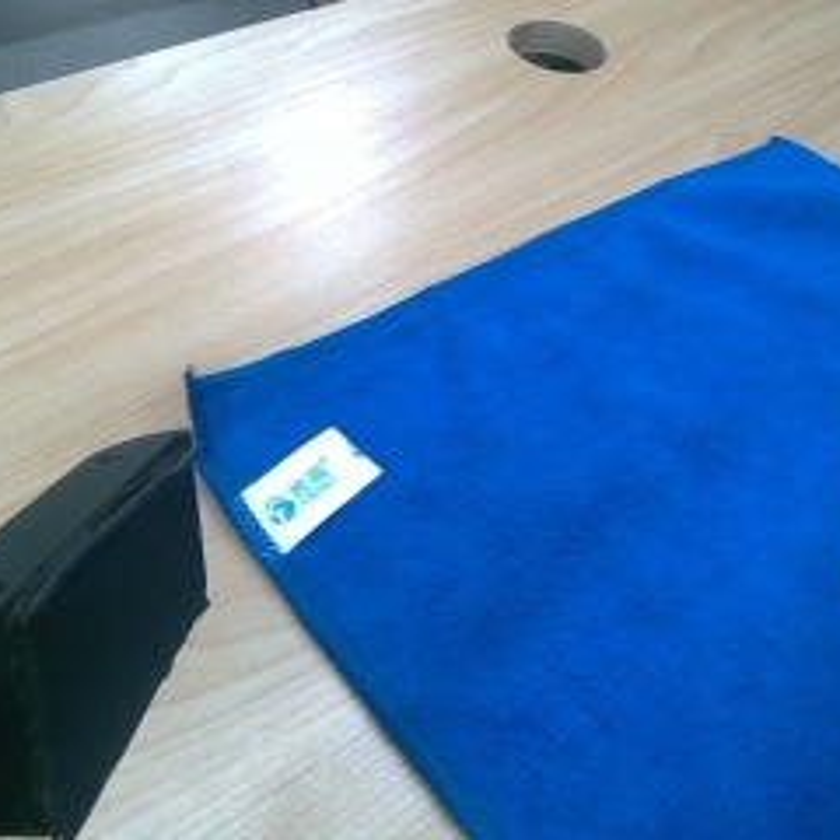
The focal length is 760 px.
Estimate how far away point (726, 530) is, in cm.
21.4
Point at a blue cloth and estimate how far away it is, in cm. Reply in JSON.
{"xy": [572, 596], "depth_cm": 19.7}
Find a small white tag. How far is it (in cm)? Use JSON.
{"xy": [316, 481], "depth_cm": 21.0}
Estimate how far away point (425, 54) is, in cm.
35.1
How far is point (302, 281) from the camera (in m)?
0.255
